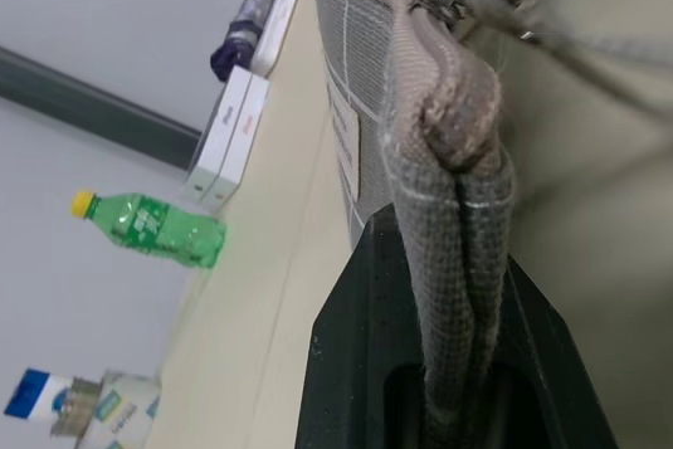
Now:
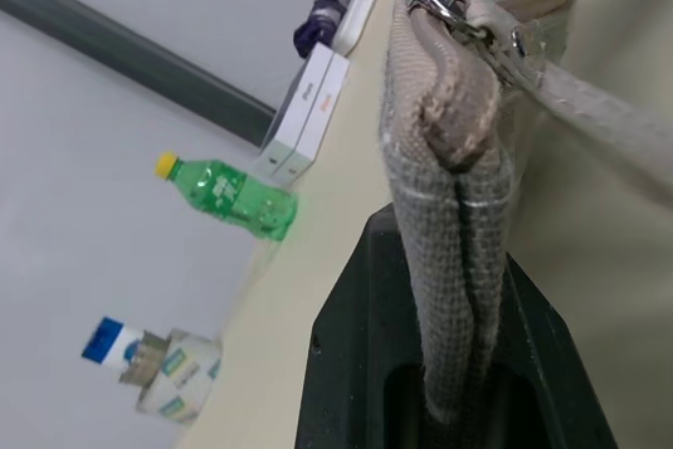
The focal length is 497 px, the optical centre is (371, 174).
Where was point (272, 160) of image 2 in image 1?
[197, 187]
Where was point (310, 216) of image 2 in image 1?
[236, 241]
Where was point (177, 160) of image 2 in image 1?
[95, 197]
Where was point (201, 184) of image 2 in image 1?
[122, 219]
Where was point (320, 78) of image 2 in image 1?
[239, 101]
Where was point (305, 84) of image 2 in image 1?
[224, 108]
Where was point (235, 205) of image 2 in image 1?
[160, 237]
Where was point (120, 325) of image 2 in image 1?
[45, 374]
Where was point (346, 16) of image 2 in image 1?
[263, 37]
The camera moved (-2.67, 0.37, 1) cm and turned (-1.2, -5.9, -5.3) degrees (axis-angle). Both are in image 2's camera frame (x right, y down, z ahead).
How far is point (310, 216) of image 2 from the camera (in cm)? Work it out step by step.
Match in image 1: (236, 241)
Lens distortion: small
Without the rotation = (236, 241) rotated by (1.2, 5.9, 5.3) degrees = (285, 219)
Disparity in x = 285 − 310 = -25 px
Pixels from centre = 285 − 371 = -86 px
Depth = (focal length × move right − pixels from centre × move ahead) ÷ disparity = (497 × (-2.67) − (-86) × 1) ÷ (-25) = (-1326.99 − (-86)) ÷ (-25) = -1240.99 ÷ (-25) = 49.6 cm
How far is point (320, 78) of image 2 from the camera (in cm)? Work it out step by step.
Match in image 1: (239, 101)
Lens distortion: small
Without the rotation = (239, 101) rotated by (1.2, 5.9, 5.3) degrees = (300, 83)
Disparity in x = 300 − 320 = -20 px
Pixels from centre = 300 − 371 = -71 px
Depth = (focal length × move right − pixels from centre × move ahead) ÷ disparity = (497 × (-2.67) − (-71) × 1) ÷ (-20) = (-1326.99 − (-71)) ÷ (-20) = -1255.99 ÷ (-20) = 62.8 cm
